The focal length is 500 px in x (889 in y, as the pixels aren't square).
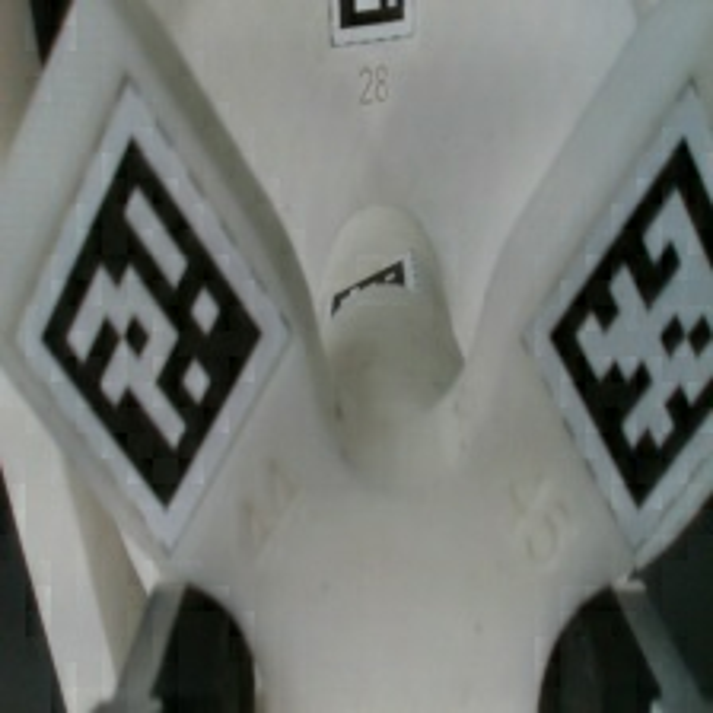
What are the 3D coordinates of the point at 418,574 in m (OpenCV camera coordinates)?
(0.008, 0.018, 0.072)

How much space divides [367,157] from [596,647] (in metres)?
0.114

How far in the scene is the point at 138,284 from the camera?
2.36 inches

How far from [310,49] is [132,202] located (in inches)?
4.25

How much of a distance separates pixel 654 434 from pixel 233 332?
5.4cm

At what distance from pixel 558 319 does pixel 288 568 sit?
41 mm

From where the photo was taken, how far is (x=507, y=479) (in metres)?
0.068

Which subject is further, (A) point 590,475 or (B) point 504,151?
(B) point 504,151

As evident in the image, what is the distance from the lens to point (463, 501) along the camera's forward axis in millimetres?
69

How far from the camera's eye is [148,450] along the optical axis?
65 mm

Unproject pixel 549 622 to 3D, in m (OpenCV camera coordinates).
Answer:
(0.027, 0.022, 0.074)

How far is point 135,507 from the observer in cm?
6.7

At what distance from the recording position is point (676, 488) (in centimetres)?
6.7

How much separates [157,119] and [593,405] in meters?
0.056

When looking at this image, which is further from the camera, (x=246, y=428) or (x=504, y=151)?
(x=504, y=151)

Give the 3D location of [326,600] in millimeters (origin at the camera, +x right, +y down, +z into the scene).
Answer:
(-5, 20, 72)

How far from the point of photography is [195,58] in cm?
15.7

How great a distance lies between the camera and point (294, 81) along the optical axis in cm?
15.8

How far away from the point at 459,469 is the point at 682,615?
189mm

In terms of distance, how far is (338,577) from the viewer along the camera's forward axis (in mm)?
71

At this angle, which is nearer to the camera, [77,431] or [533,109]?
[77,431]
